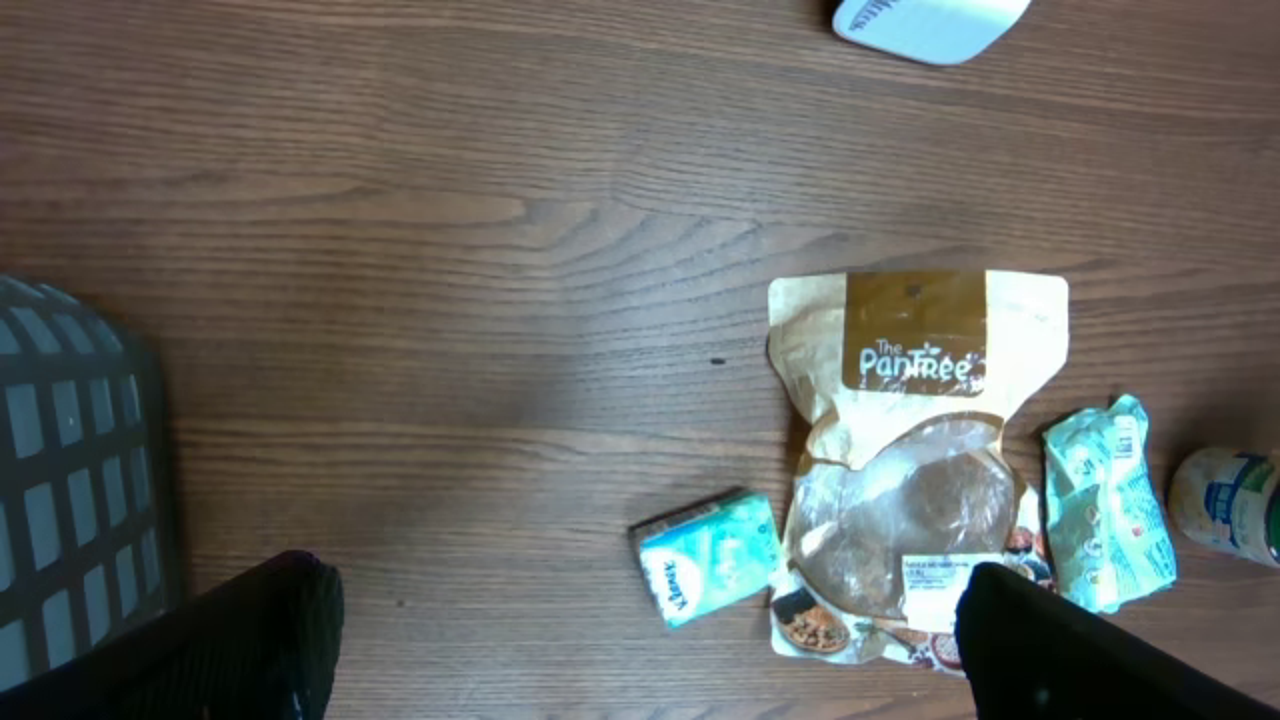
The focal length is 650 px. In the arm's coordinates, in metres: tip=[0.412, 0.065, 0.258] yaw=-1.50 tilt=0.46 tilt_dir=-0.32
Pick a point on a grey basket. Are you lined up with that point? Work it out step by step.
Grey basket: at (91, 583)
Going straight down, the gripper lands at: (552, 406)
Error right in the picture ≈ -0.170 m
Error up in the picture ≈ -0.053 m
Picture right, in the arm's axes = (cos(yaw), sin(yaw)) = (cos(-1.50), sin(-1.50)) = (0.071, -0.997)
Picture up, in the arm's axes = (-sin(yaw), cos(yaw)) = (0.997, 0.071)
Move = error right · picture right + error up · picture up = -0.170 · (0.071, -0.997) + (-0.053) · (0.997, 0.071) = (-0.065, 0.166) m
New position = tip + move = (0.412, 0.065) + (-0.065, 0.166) = (0.347, 0.231) m
Distance to move = √((-0.065)² + 0.166²) = 0.178 m
Lined up (within 0.02 m)? 0.178 ≥ 0.02, so no
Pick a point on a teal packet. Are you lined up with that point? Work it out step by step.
Teal packet: at (1109, 537)
Going straight down, the gripper lands at: (552, 406)
Error right in the picture ≈ 0.333 m
Error up in the picture ≈ -0.079 m
Picture right, in the arm's axes = (cos(yaw), sin(yaw)) = (cos(-1.50), sin(-1.50)) = (0.071, -0.997)
Picture up, in the arm's axes = (-sin(yaw), cos(yaw)) = (0.997, 0.071)
Move = error right · picture right + error up · picture up = 0.333 · (0.071, -0.997) + (-0.079) · (0.997, 0.071) = (-0.055, -0.338) m
New position = tip + move = (0.412, 0.065) + (-0.055, -0.338) = (0.357, -0.273) m
Distance to move = √((-0.055)² + (-0.338)²) = 0.342 m
Lined up (within 0.02 m)? 0.342 ≥ 0.02, so no
